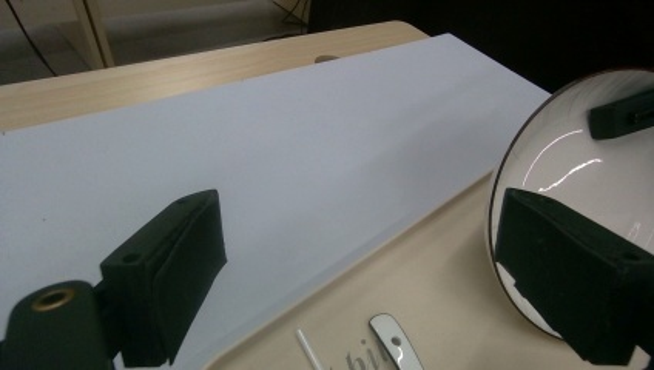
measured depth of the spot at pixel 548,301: 8 cm
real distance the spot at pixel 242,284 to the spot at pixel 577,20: 95 cm
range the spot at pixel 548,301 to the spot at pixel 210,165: 25 cm
